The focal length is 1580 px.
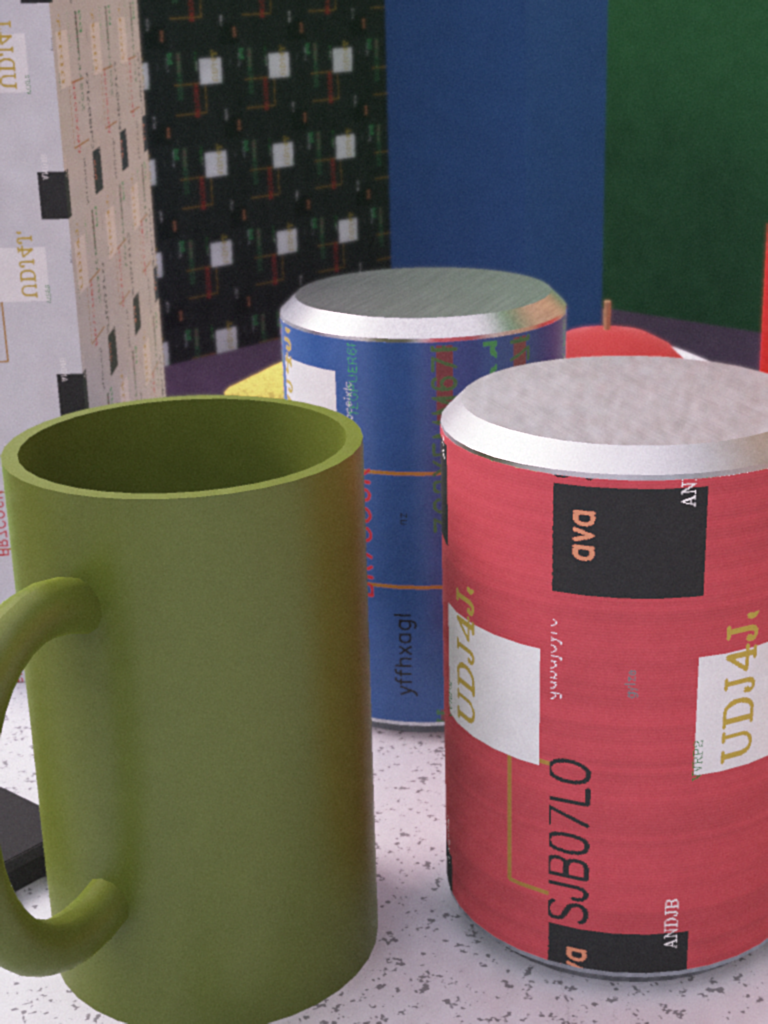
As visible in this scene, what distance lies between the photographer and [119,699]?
0.277 meters

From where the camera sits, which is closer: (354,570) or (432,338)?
(354,570)

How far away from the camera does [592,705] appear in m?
0.287

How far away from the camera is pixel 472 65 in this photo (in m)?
2.553

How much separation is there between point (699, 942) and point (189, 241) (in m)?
3.155

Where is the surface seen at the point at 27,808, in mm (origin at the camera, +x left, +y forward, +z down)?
(82, 363, 68)

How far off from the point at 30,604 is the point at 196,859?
6.0 cm

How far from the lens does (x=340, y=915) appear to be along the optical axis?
305 mm

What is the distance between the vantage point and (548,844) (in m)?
0.300

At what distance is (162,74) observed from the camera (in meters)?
3.211

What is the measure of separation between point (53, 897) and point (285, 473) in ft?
0.314

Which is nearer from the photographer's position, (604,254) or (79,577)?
(79,577)

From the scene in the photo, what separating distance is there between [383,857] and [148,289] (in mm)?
258

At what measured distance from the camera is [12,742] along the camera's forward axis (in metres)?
0.412

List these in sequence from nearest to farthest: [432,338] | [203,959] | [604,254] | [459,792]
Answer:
1. [203,959]
2. [459,792]
3. [432,338]
4. [604,254]

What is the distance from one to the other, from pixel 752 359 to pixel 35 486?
316.0 centimetres

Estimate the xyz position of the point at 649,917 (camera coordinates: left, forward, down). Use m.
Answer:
(-0.051, 0.300, 0.077)

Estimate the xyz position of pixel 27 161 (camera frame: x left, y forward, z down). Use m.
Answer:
(0.090, 0.398, -0.089)

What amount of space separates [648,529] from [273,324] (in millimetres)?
3340

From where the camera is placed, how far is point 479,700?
0.995 feet

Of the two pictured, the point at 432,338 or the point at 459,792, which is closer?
the point at 459,792

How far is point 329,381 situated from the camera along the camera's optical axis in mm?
385

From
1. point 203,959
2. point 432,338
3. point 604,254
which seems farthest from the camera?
point 604,254
